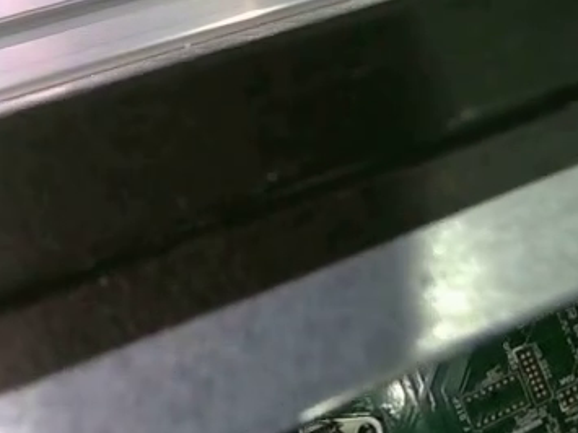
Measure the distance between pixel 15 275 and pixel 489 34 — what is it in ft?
0.090

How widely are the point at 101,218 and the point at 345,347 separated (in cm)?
1.3

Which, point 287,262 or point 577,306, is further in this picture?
point 577,306

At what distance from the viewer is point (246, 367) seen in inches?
1.23

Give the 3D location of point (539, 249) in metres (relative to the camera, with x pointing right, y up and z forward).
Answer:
(0.013, -0.002, 0.036)

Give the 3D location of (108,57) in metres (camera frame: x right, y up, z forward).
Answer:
(-0.057, 0.050, 0.197)

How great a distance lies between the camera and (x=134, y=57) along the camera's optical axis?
0.200 meters

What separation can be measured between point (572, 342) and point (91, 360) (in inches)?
8.10

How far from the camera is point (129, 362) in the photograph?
29 millimetres

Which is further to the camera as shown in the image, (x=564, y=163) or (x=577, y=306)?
(x=577, y=306)

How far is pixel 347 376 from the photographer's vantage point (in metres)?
0.033

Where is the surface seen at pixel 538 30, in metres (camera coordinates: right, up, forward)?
(0.014, 0.010, 0.037)

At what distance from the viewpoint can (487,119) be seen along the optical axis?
0.036 m

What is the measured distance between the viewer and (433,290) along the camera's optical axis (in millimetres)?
34

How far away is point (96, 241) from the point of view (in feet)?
0.095

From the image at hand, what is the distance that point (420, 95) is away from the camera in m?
0.034

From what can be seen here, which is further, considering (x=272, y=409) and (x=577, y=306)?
(x=577, y=306)

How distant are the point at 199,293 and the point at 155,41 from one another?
7.29 inches

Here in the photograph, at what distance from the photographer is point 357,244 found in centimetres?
3.3
